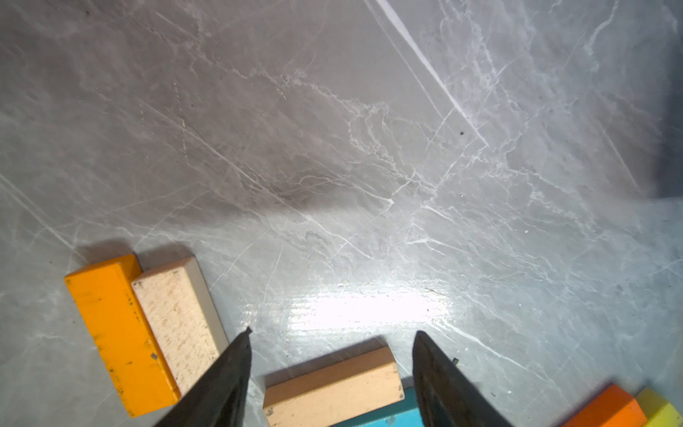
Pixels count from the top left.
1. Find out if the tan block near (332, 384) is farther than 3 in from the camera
Yes
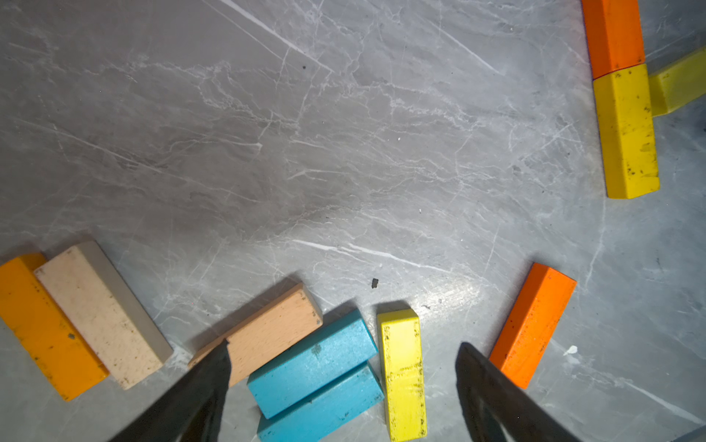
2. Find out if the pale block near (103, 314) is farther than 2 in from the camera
Yes
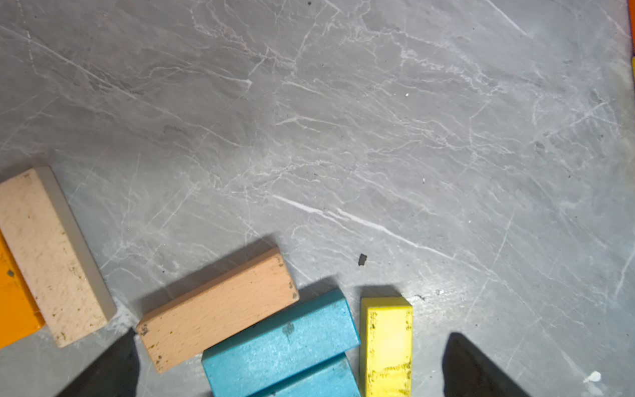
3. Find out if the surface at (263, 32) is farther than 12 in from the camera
No
